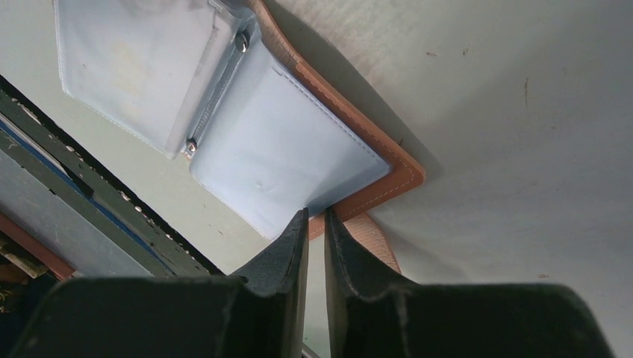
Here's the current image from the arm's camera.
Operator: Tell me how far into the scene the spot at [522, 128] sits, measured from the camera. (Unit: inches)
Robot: About 3.6 inches
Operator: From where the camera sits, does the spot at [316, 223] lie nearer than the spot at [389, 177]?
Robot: Nope
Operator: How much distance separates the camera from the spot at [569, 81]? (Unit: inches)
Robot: About 3.1 inches
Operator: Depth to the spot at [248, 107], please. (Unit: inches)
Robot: About 4.7 inches
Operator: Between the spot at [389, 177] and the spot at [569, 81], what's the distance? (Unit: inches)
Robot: About 2.3 inches
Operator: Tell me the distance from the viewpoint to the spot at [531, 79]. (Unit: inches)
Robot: About 3.3 inches
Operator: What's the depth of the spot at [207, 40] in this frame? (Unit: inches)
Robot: About 4.2 inches
